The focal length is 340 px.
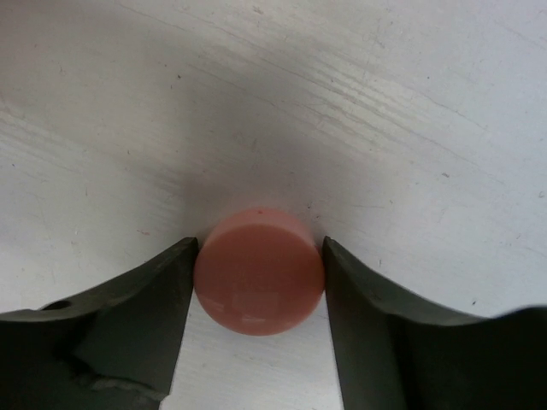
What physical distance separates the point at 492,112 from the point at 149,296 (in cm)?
14.3

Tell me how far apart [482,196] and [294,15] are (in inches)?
4.24

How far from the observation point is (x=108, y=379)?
0.072 meters

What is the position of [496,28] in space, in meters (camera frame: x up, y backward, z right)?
(0.067, -0.122, 0.082)

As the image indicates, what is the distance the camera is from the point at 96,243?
0.149m

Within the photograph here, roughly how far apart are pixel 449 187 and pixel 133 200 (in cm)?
13.5

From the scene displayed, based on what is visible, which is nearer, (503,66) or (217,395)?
(503,66)

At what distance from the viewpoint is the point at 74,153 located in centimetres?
13.5

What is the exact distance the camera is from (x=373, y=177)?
140 millimetres

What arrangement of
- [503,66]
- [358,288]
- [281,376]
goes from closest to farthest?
[358,288] < [503,66] < [281,376]

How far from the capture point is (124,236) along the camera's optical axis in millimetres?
148

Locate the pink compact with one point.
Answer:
(259, 272)

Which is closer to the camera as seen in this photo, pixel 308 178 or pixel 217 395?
pixel 308 178

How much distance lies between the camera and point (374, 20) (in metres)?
0.120

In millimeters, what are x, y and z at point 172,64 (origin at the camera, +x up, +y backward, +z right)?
(54, -124, -38)

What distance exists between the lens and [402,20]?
12.0 cm

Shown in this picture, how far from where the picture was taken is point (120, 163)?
0.137 metres
